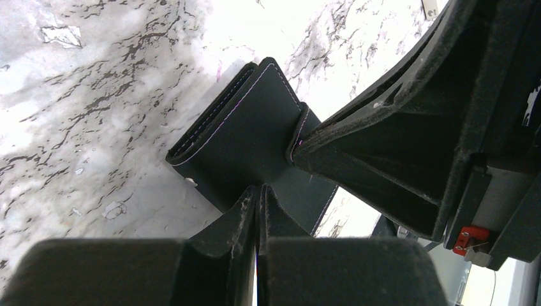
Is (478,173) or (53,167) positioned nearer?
(478,173)

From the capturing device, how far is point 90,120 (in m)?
0.106

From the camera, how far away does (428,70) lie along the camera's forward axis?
2.86 inches

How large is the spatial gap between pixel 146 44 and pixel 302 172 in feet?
0.361

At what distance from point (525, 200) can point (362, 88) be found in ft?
0.617

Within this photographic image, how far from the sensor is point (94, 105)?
0.350 feet

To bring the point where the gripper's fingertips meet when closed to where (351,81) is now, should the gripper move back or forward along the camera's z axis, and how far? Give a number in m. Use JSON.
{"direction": "forward", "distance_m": 0.084}

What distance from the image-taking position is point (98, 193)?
0.111 m

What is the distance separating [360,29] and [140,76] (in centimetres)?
19.1

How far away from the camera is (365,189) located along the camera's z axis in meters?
0.135

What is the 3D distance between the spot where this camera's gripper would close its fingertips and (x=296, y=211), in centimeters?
4.0

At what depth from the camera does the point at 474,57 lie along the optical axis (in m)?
0.067

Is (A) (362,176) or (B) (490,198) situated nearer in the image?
(B) (490,198)

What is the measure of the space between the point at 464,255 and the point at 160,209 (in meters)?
0.128

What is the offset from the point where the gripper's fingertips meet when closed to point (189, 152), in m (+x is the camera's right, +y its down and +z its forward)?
(-0.030, -0.020, -0.025)

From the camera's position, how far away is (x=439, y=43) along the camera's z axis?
66mm

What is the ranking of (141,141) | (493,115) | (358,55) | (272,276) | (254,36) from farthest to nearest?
1. (358,55)
2. (254,36)
3. (141,141)
4. (493,115)
5. (272,276)

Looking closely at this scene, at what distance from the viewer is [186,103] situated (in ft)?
0.438

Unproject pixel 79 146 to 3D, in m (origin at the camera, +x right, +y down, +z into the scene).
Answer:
(-0.074, -0.004, 0.105)

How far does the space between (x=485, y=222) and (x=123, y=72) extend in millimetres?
144

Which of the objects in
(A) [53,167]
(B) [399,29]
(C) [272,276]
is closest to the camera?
(C) [272,276]

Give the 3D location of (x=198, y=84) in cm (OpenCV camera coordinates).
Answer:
(-3.7, -3.6, 13.6)

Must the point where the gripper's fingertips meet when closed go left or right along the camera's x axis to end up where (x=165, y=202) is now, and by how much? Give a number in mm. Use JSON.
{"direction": "left", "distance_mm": 44}

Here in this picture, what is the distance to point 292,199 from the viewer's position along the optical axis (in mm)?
173

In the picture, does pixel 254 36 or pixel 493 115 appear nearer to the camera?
pixel 493 115

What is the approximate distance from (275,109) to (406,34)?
23.5cm

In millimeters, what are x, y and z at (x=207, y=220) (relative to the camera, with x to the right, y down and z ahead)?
(-36, 35, 148)
